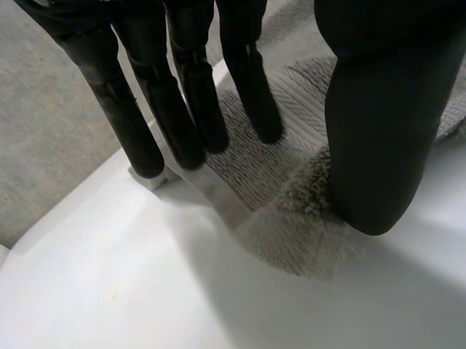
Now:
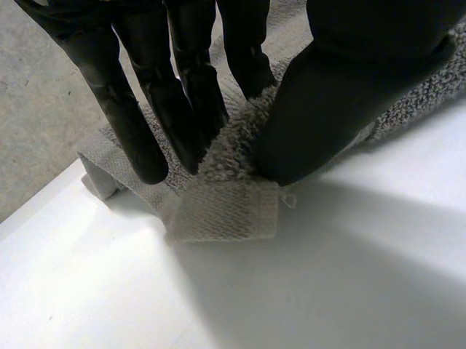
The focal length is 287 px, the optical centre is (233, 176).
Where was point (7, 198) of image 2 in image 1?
[57, 185]
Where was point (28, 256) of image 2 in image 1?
[83, 240]
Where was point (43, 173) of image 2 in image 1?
[88, 163]
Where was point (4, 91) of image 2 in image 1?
[53, 85]
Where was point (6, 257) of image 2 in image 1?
[62, 241]
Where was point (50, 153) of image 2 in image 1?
[94, 144]
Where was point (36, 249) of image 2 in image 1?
[90, 234]
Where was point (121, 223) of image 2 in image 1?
[173, 212]
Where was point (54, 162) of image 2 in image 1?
[98, 152]
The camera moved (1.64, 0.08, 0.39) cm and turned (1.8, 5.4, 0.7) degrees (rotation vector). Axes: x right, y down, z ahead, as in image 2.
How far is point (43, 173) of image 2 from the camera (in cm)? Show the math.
In image 1: (88, 163)
Lens distortion: small
Corrected for the turn = (88, 163) rotated by (-1.8, -5.4, -0.7) degrees = (52, 174)
Shift in x = 52 − 43 = 9 px, too small to triangulate
Depth ≈ 54.4 cm
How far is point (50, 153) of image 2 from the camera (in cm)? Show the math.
In image 1: (94, 144)
Lens distortion: small
Corrected for the turn = (94, 144) rotated by (-1.8, -5.4, -0.7) degrees = (59, 154)
Shift in x = 59 − 50 = 9 px, too small to triangulate
Depth ≈ 54.3 cm
